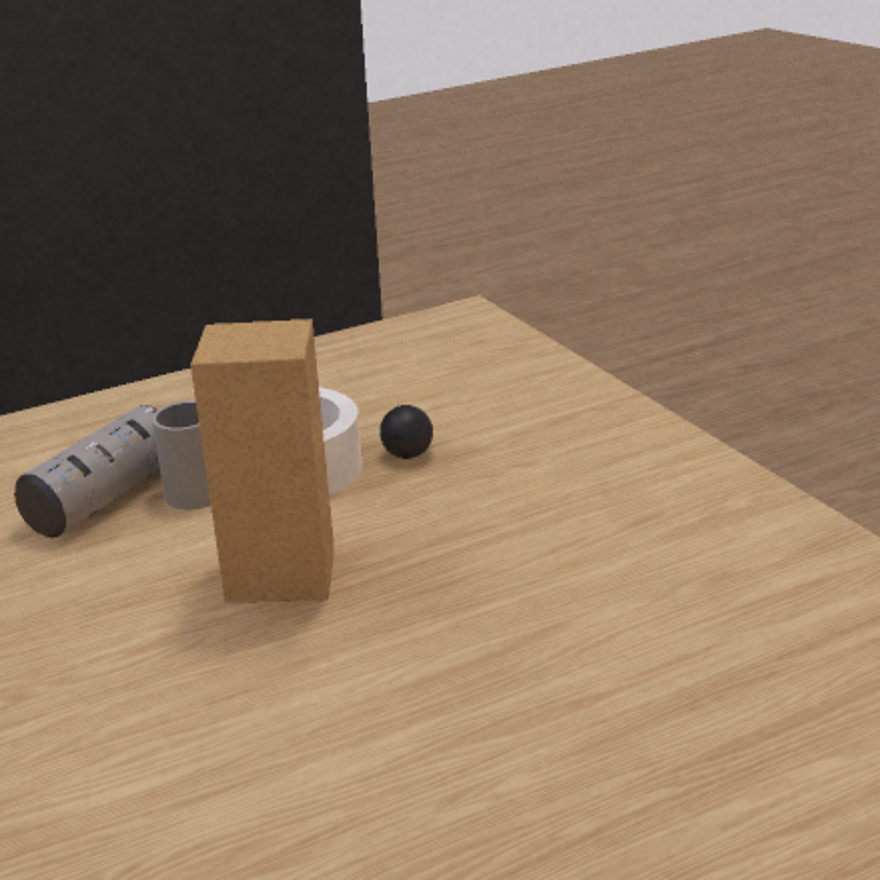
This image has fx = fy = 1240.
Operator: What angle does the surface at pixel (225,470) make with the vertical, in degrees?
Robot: 0 degrees.
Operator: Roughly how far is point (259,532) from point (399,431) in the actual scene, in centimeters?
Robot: 19.9 cm.
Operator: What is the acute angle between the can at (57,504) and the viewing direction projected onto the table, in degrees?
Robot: 32 degrees.
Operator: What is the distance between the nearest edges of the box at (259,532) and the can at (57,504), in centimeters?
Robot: 11.6 cm.
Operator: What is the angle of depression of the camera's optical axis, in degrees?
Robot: 28 degrees.
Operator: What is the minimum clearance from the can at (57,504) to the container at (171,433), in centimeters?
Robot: 1.0 cm.
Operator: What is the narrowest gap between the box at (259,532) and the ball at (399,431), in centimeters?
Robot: 12.1 cm.
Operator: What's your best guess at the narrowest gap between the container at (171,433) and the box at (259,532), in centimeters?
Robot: 7.2 cm.
